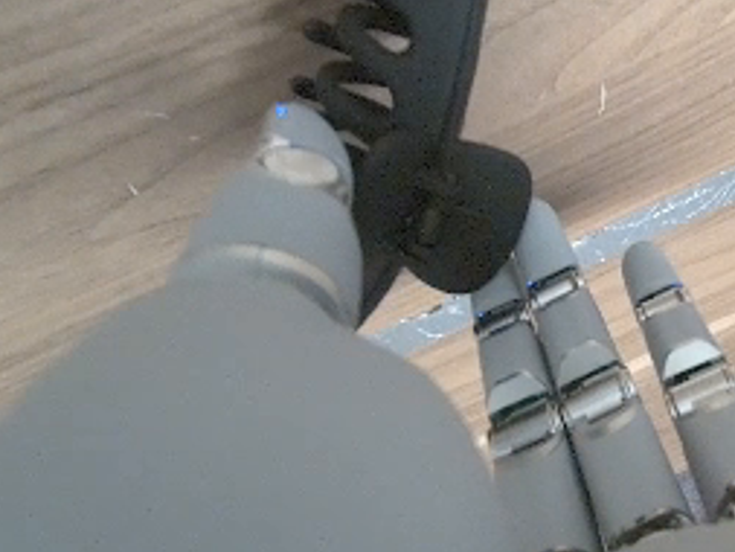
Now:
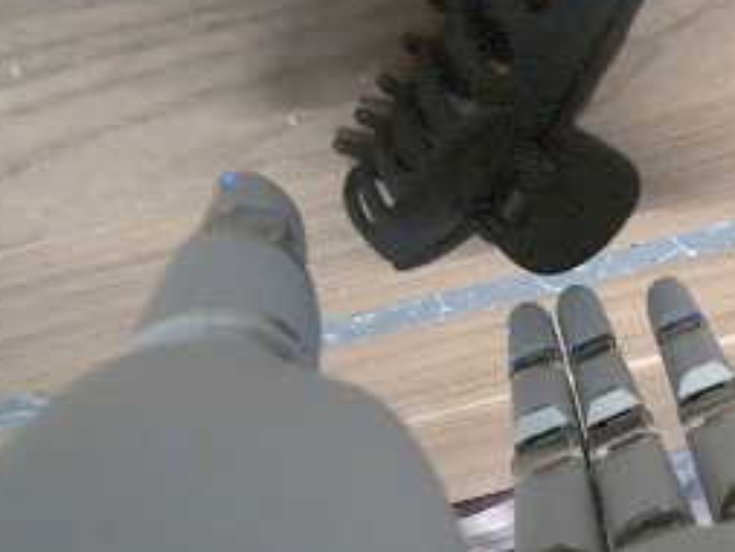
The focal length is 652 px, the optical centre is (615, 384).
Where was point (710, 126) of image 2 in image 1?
[534, 144]
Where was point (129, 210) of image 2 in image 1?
out of view
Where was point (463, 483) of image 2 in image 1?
out of view
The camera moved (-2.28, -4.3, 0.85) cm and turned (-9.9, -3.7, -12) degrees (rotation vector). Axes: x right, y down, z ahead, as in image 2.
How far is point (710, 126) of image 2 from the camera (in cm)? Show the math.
Same point in image 1: (534, 144)
Lens distortion: small, but non-square pixels can throw off triangulation
Estimated depth ≈ 19.9 cm
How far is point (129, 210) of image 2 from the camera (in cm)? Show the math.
Same point in image 1: out of view, so can't triangulate
Estimated depth ≈ 17.7 cm
